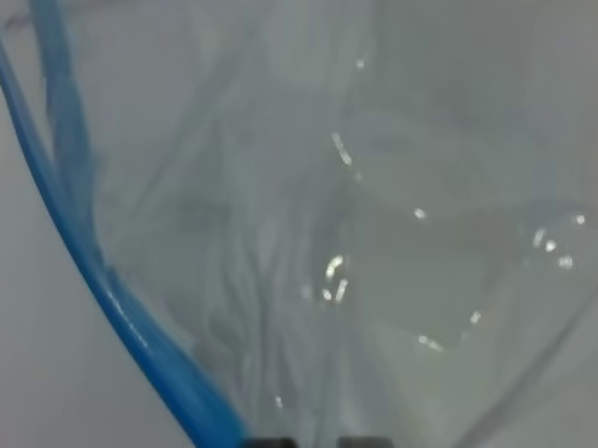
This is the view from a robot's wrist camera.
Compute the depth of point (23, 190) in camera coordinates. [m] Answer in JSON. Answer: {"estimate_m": 0.651}
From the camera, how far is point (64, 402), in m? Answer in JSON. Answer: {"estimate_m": 0.706}
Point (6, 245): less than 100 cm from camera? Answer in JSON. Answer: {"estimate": true}
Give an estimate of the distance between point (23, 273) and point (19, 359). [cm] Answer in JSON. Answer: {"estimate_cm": 6.1}
